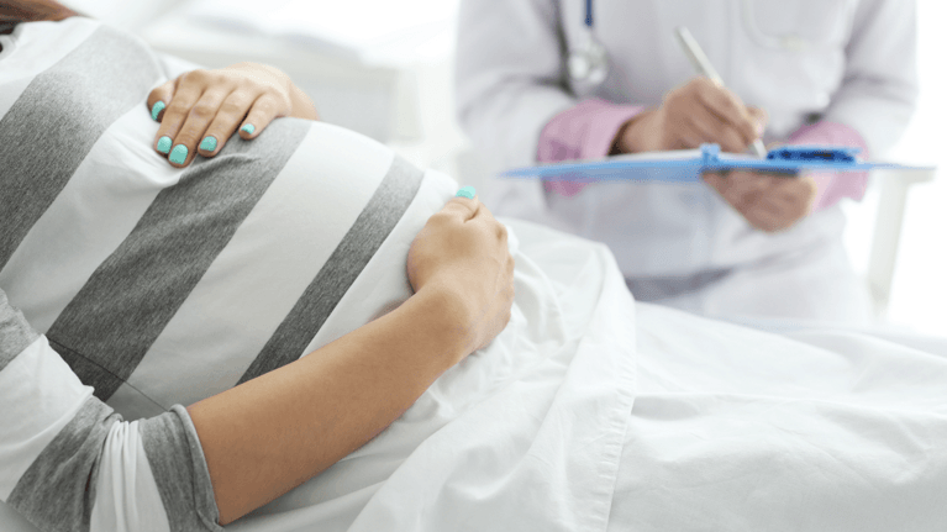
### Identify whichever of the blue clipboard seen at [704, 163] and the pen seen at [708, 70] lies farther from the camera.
The pen.

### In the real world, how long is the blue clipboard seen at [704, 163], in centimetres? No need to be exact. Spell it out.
Twenty-nine centimetres.

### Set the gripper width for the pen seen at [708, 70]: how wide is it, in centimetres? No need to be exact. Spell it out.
One centimetre.

